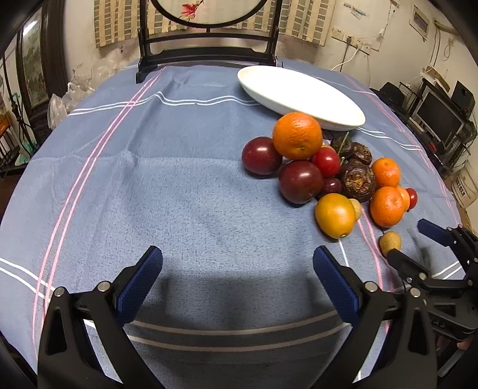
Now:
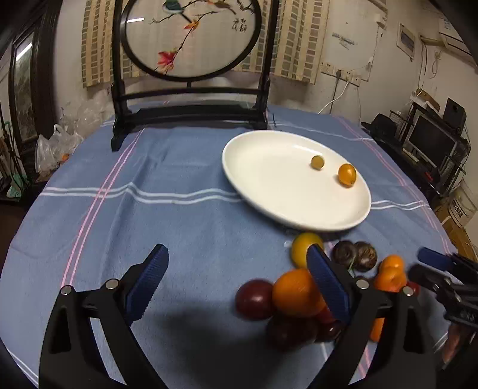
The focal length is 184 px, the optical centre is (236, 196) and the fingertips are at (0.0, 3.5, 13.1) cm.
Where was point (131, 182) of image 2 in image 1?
[159, 91]
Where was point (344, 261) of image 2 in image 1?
[340, 147]
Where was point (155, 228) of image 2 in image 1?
[179, 117]
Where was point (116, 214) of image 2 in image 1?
[146, 109]
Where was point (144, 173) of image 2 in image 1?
[169, 90]
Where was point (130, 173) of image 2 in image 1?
[157, 89]
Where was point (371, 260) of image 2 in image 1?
[365, 156]
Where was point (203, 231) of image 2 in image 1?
[220, 117]
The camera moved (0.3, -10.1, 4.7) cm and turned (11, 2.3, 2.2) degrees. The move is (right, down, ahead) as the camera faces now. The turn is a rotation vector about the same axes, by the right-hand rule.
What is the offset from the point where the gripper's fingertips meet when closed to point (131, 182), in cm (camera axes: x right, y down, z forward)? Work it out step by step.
In image 1: (159, 91)
Lens distortion: too large to triangulate
Depth by eye ≈ 23.8 cm
Right of the camera ≈ -15.5 cm
Down from the camera ≈ -2.1 cm
From the fingertips = (right, down, depth) - fingertips = (-15.5, -2.1, 23.8) - (0.0, 3.5, 13.1) = (-15.5, -5.6, 10.7) cm
Would closing now pinch that exact spot? no
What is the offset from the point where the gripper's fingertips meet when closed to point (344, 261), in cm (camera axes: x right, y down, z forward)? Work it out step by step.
In image 1: (340, 147)
Lens distortion: too large to triangulate
Depth by eye ≈ 17.6 cm
Right of the camera ≈ 12.3 cm
Down from the camera ≈ 7.4 cm
From the fingertips = (right, down, depth) - fingertips = (12.3, 7.4, 17.6) - (0.0, 3.5, 13.1) = (12.3, 3.9, 4.5) cm
Would closing now pinch that exact spot? no
